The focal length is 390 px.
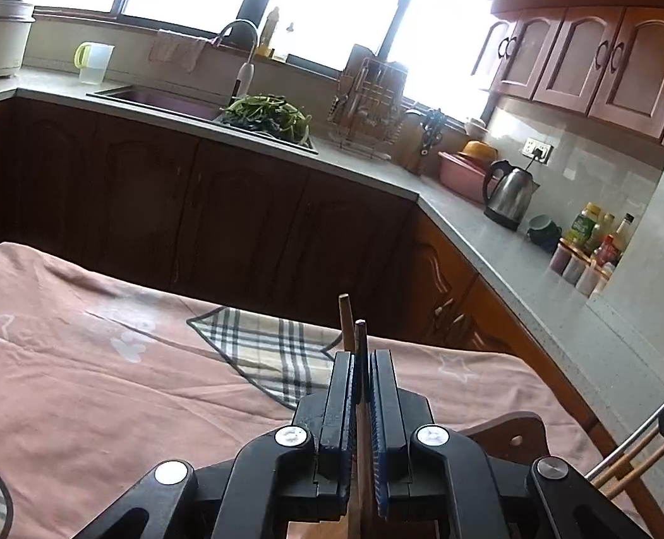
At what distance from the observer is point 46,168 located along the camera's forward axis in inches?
39.64

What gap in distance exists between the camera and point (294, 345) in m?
0.442

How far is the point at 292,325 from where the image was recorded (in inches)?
18.37

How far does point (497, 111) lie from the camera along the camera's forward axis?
1.805 metres

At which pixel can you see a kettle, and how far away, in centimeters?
[510,189], 129.5 centimeters

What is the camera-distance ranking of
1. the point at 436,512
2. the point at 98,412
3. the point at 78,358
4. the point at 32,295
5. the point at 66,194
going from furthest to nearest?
the point at 66,194
the point at 32,295
the point at 78,358
the point at 98,412
the point at 436,512

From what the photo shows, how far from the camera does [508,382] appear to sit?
50.7 cm

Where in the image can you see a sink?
(156,101)

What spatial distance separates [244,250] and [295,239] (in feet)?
0.567

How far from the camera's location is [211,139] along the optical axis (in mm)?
1064

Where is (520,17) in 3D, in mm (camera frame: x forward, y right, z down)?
(1233, 765, -1049)

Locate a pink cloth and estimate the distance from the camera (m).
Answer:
(61,385), 0.265 m

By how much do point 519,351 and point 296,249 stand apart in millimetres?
805

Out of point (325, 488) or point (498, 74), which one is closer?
point (325, 488)

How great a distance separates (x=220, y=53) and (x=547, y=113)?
1.420 m

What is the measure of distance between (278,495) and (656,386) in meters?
0.836

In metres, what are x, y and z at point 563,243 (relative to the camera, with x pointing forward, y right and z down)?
(0.995, 0.673, -0.073)

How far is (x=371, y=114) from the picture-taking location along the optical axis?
1.445 metres

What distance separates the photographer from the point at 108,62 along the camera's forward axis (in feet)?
3.899

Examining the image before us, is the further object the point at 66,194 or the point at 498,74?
the point at 498,74
